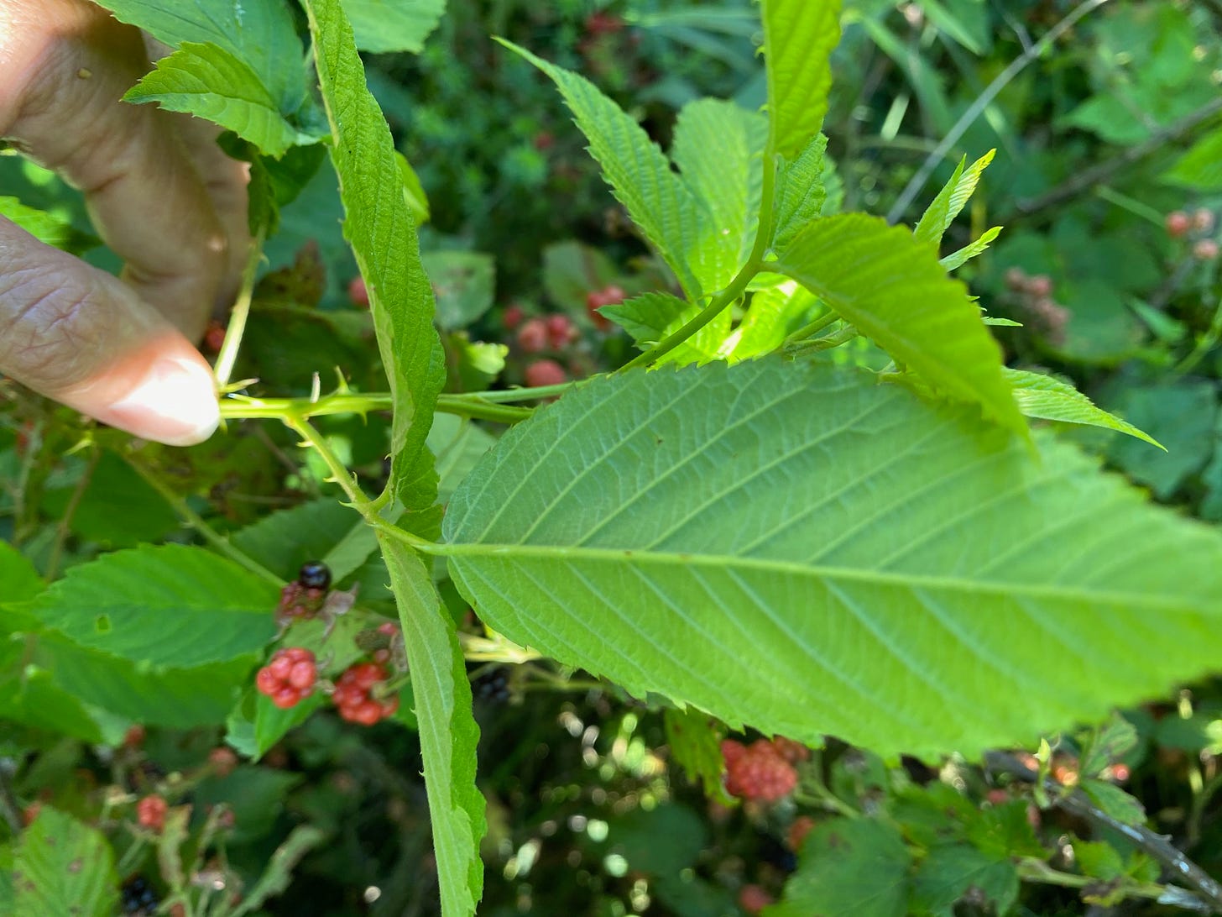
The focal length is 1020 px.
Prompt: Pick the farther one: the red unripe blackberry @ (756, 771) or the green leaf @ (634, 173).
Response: the red unripe blackberry

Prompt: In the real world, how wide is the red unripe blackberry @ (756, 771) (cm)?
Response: 1.4 centimetres

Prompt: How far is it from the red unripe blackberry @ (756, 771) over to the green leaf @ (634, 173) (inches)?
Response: 3.9 inches

